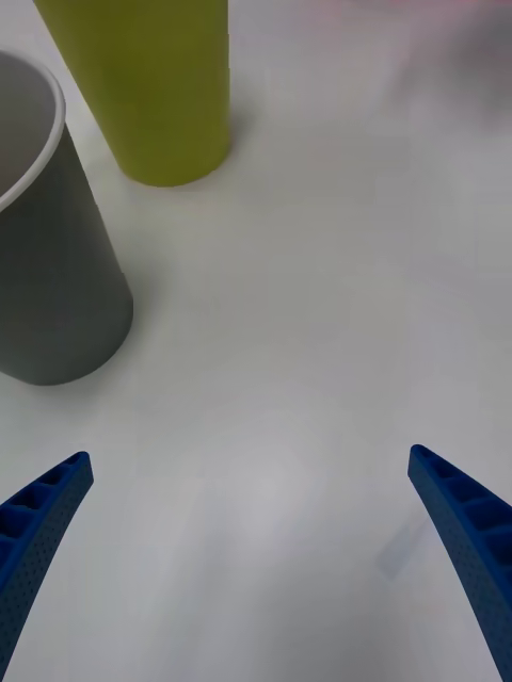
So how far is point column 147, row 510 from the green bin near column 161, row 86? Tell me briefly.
Best guess: 0.410 m.

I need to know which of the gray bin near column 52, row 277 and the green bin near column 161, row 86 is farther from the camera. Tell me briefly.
The green bin.

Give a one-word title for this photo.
Cups

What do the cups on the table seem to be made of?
They look like they are made of paper or plastic.

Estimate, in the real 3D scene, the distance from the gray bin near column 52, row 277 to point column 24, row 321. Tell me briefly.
0.045 m

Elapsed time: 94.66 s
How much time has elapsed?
94.66 s

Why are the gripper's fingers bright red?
The gripper's fingers are actually blue, not red.

